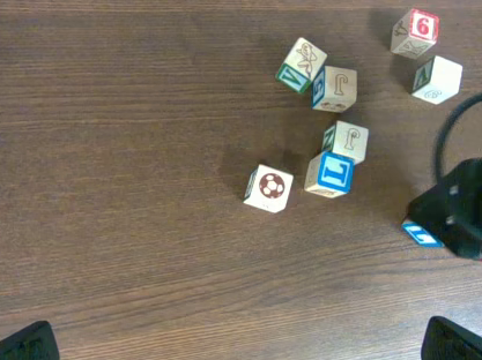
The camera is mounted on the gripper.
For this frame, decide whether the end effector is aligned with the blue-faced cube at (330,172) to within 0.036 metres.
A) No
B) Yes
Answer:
A
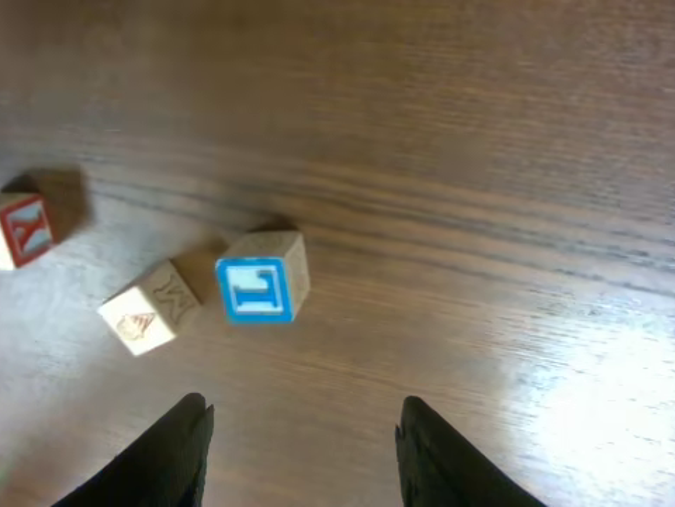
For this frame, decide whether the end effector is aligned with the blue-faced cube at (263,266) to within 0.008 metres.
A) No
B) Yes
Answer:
A
